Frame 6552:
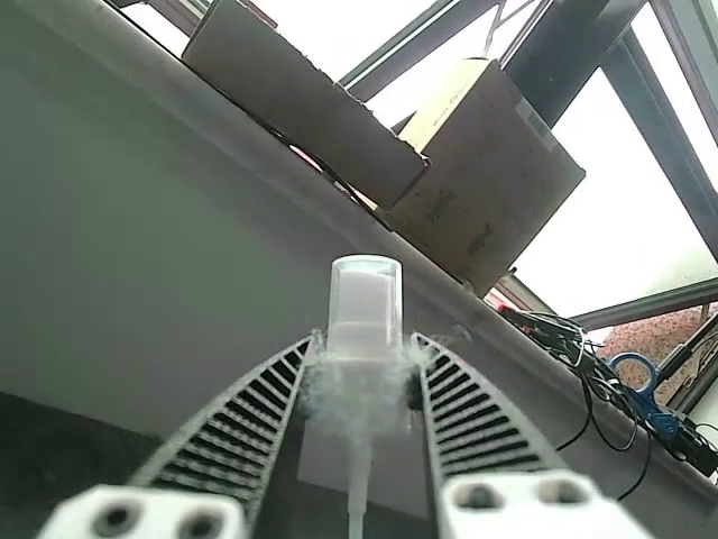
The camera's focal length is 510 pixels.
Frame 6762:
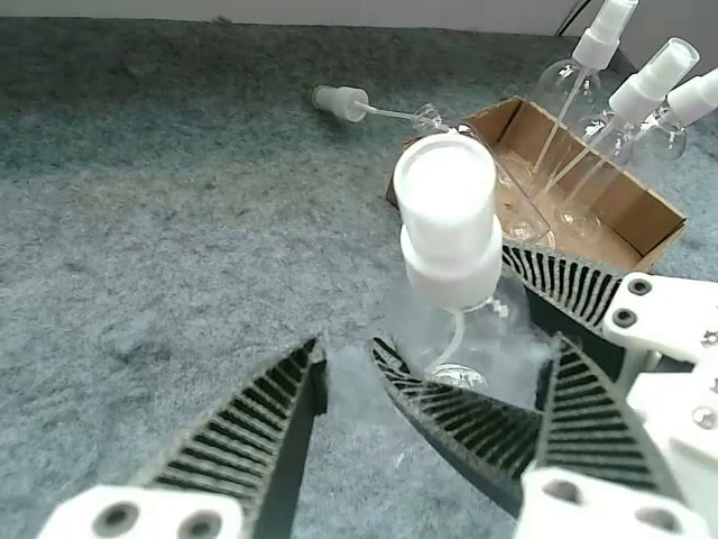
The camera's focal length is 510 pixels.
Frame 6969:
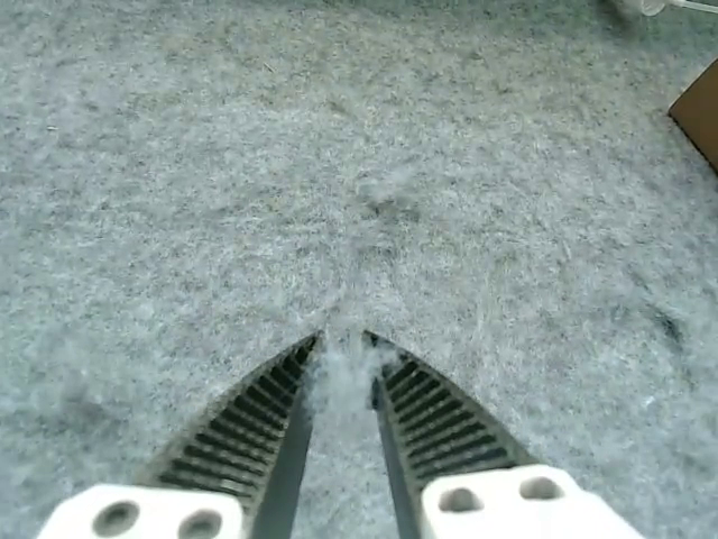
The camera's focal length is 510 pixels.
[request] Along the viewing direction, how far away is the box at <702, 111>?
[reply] I'd estimate 270 mm.
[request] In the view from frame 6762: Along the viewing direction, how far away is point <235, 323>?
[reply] 257 mm, roughly.
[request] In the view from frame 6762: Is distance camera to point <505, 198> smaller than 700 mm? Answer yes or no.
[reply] Yes.
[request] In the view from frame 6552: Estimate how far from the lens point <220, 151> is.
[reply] I'd say 358 mm.
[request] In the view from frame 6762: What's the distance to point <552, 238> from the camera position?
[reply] Somewhere near 371 mm.
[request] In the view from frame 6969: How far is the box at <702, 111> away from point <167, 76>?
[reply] About 273 mm apart.
